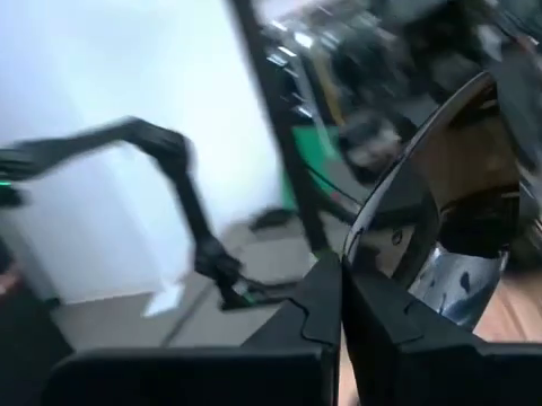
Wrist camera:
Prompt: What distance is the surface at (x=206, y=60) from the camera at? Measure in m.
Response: ~3.224 m

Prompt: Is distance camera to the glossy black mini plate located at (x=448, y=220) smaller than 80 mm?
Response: nope

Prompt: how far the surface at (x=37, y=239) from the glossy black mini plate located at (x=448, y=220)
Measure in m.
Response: ~3.957 m

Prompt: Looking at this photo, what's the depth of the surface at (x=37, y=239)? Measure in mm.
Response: ~3454 mm

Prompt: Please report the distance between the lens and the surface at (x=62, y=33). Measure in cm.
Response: ~285.6 cm

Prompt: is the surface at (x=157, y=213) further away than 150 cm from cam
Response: yep

